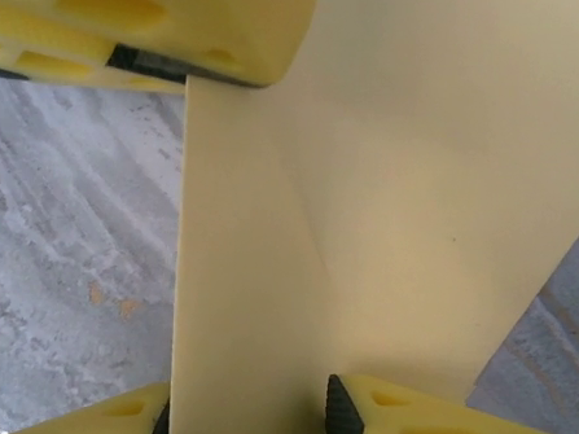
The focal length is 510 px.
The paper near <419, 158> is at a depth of 113 mm.
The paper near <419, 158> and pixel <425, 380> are 47 mm apart.
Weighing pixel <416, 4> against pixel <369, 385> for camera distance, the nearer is pixel <369, 385>.
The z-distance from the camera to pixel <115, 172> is 113 mm.
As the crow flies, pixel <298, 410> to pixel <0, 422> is 61 mm.
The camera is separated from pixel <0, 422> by 99 mm.
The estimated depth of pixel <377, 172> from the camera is 112 mm.
